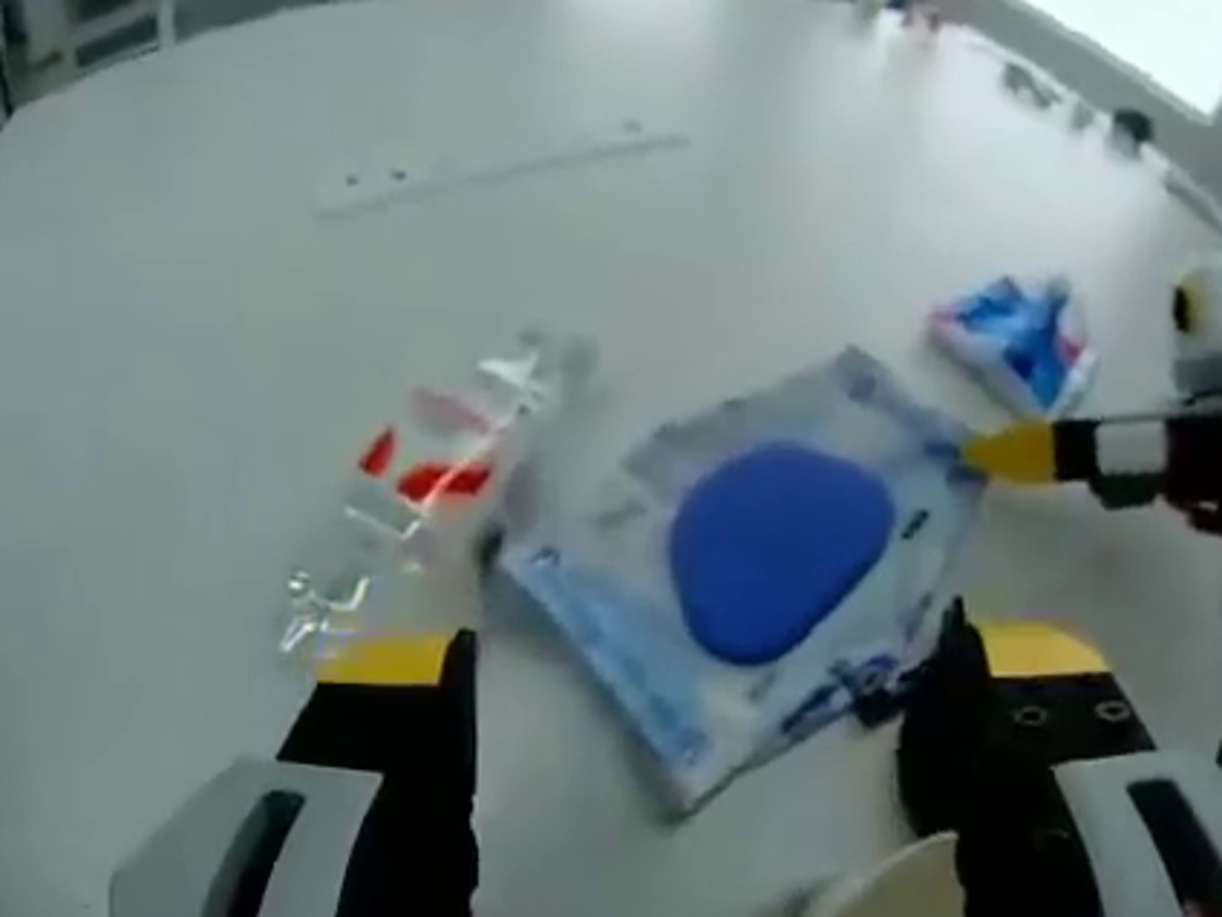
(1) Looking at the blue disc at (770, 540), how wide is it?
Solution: 2.8 inches.
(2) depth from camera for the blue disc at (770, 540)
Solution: 9.2 inches.
